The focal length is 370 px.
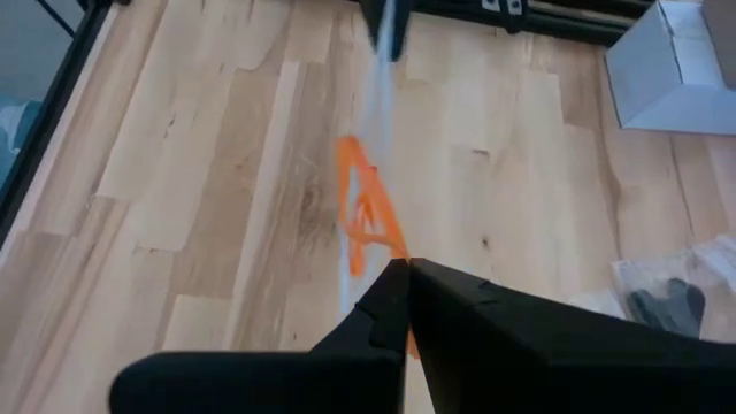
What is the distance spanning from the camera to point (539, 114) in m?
0.41

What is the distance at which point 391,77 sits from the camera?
15.66 inches

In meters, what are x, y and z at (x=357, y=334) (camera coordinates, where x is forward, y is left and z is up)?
(0.062, 0.002, -0.021)

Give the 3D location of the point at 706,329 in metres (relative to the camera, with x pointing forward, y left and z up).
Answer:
(0.347, -0.316, -0.112)

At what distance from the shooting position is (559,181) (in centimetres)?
38.1

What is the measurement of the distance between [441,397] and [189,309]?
0.902 ft

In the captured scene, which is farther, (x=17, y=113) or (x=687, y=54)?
(x=17, y=113)

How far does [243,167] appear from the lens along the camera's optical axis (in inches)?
13.50

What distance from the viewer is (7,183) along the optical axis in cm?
31.2

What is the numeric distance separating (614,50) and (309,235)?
40.8 centimetres

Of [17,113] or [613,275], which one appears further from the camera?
[17,113]

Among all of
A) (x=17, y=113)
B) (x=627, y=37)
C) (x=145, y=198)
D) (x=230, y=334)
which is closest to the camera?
(x=230, y=334)

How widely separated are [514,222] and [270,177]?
9.25 inches

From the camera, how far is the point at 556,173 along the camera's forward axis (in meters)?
0.38

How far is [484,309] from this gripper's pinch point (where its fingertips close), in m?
0.05

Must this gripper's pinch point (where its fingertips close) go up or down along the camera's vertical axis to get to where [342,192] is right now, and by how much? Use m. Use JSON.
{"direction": "up", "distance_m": 0.035}

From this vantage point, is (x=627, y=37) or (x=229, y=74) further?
(x=627, y=37)

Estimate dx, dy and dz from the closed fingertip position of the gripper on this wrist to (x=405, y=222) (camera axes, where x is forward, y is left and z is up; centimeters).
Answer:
(23.5, -2.2, 0.7)

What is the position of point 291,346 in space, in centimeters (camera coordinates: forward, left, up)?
(29.7, 6.3, -10.9)

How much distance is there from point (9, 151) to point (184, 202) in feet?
1.01

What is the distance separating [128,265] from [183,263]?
4.3 centimetres

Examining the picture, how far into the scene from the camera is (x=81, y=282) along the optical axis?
0.961ft

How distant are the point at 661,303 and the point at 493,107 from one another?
0.24 m

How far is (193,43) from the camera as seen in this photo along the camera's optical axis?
0.38m

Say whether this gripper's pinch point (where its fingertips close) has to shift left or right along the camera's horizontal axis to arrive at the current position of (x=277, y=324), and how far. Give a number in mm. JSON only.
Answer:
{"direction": "left", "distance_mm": 85}

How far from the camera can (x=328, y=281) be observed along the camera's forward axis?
12.52 inches

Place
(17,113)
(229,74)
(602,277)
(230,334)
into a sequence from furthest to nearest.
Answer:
(17,113)
(229,74)
(602,277)
(230,334)
